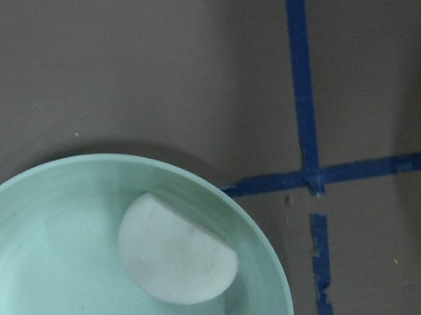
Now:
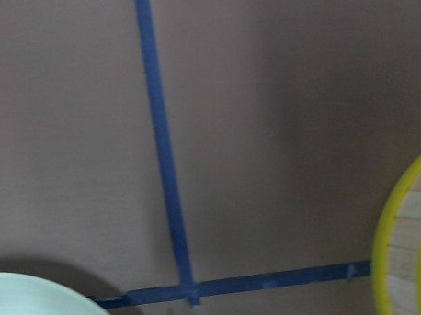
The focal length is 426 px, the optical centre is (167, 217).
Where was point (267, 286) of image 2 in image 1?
[400, 172]
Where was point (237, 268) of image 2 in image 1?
[369, 152]
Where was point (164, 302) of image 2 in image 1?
[283, 191]
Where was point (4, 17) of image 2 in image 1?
out of view
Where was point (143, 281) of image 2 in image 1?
[262, 167]
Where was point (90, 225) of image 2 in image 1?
[202, 101]
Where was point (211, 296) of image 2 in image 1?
[337, 184]
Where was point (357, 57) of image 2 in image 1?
out of view
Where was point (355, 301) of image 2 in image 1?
out of view
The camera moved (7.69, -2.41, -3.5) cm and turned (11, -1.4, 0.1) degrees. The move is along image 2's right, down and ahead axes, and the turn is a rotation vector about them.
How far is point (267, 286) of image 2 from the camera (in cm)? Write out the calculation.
In image 1: (400, 172)
Lens distortion: small
Corrected for the turn = (400, 172) rotated by (-11, 1.4, -0.1) degrees = (413, 254)
Shift in x = 413 − 267 = 146 px
Pixels from centre = 413 − 167 = 246 px
Depth = (focal length × move right − pixels from centre × move ahead) ÷ shift = (426 × 7.69 − 246 × (-3.5)) ÷ 146 = (3275.94 − (-861)) ÷ 146 = 4136.94 ÷ 146 = 28.3 cm
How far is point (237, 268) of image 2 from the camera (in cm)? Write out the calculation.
In image 1: (369, 152)
Lens distortion: small
Corrected for the turn = (369, 152) rotated by (-11, 1.4, -0.1) degrees = (380, 234)
Shift in x = 380 − 237 = 143 px
Pixels from centre = 380 − 167 = 213 px
Depth = (focal length × move right − pixels from centre × move ahead) ÷ shift = (426 × 7.69 − 213 × (-3.5)) ÷ 143 = (3275.94 − (-745.5)) ÷ 143 = 4021.44 ÷ 143 = 28.1 cm
